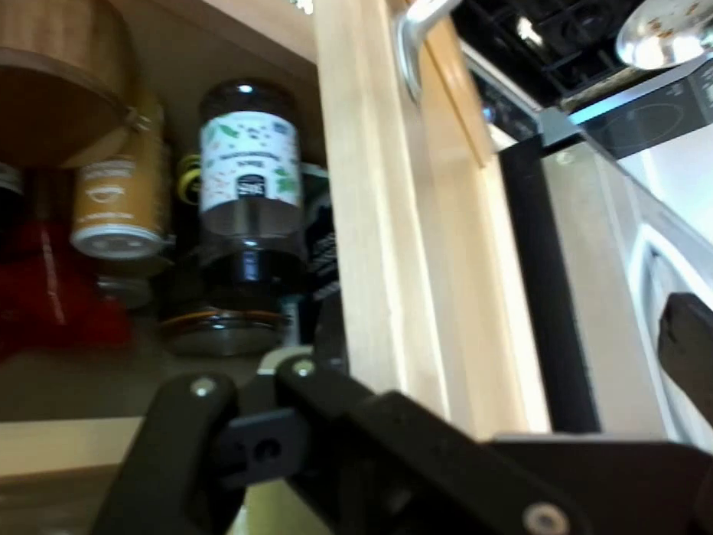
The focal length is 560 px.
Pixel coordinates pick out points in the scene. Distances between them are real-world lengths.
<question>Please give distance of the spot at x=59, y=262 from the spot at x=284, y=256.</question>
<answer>0.160 m.</answer>
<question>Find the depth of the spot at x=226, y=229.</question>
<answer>0.351 m.</answer>
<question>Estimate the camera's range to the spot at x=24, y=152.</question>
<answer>0.327 m.</answer>
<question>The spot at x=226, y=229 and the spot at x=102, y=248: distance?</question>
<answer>0.073 m.</answer>
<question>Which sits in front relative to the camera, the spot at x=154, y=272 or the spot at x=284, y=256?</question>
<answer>The spot at x=284, y=256.</answer>
